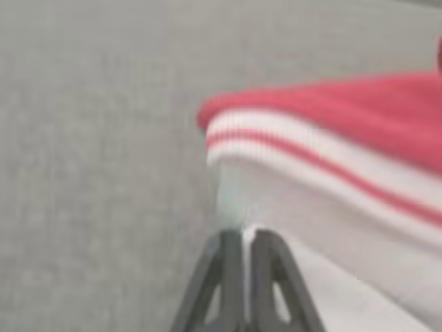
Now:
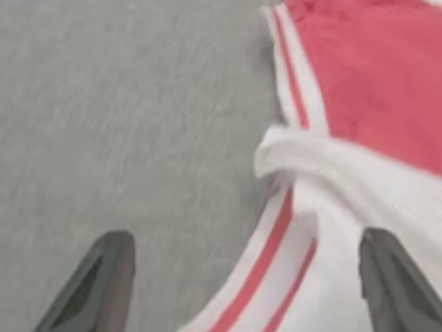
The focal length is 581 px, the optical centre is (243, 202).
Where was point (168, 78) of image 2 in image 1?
[97, 252]
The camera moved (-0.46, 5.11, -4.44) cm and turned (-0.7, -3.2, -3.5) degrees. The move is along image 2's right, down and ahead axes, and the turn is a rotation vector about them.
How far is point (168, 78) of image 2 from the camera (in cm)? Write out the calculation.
Same point in image 1: (97, 252)
Lens distortion: small
Without the rotation = (97, 252) rotated by (0.7, 3.2, 3.5) degrees = (129, 236)
Disparity in y = 236 - 78 = 158 px
Pixels from centre = 236 - 202 = 34 px
Depth = (focal length × move down - pixels from centre × move ahead) / disparity = (581 × 5.11 - 34 × (-4.44)) / 158 = (2968.91 - (-150.96)) / 158 = 3119.87 / 158 = 19.7 cm
